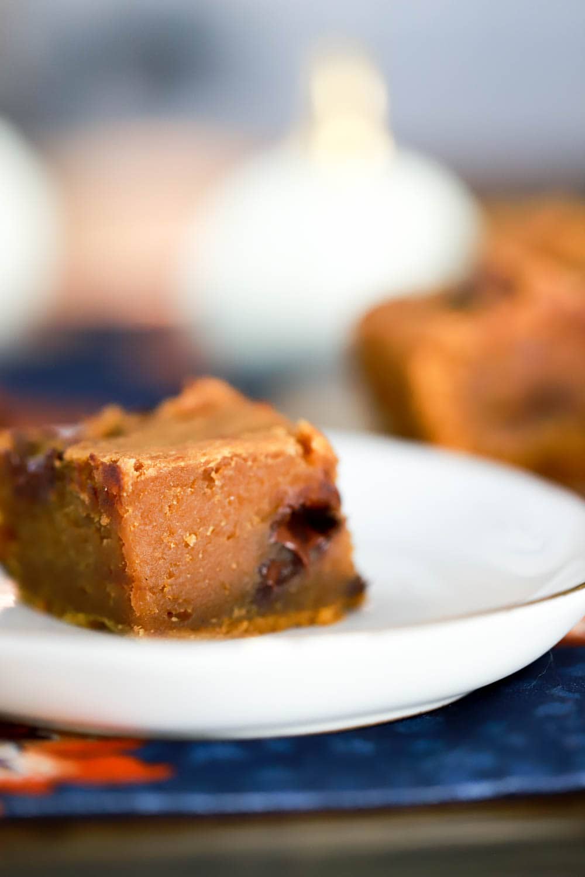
- Estimate depth: the white round object in background at pixel (x=319, y=251). Use inches.
- It's 18.6 in away.
- Estimate depth: the spot at (x=113, y=469). Use inches.
- It's 10.1 in away.
- Estimate depth: the melted chocolate chunk at pixel (x=295, y=545). Use inches.
- It's 10.6 in away.
